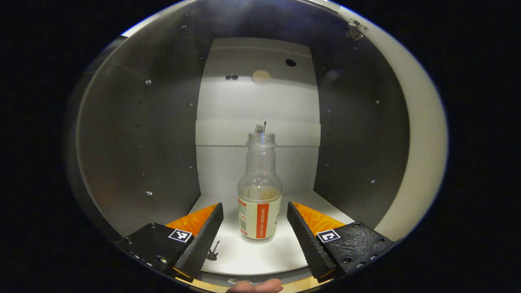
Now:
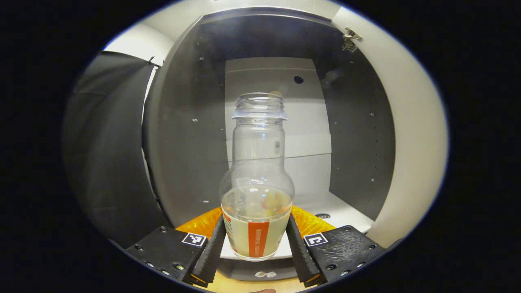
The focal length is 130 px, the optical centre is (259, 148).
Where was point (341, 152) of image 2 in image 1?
[333, 146]
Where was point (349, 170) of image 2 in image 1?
[342, 168]
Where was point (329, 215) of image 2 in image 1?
hidden
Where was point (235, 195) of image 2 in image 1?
moved
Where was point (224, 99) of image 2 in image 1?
[202, 74]
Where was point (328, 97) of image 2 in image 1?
[322, 84]
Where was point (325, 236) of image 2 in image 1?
on the gripper
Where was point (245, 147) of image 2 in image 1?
moved
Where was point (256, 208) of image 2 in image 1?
moved
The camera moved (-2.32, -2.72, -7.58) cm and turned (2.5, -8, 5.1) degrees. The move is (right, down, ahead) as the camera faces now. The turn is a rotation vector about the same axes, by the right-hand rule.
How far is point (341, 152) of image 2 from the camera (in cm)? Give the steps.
Same point in image 1: (333, 146)
Lens distortion: too large to triangulate
Depth by eye ≈ 34.4 cm
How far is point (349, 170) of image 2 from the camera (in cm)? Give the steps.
Same point in image 1: (342, 168)
Lens distortion: too large to triangulate
Depth by eye ≈ 30.3 cm
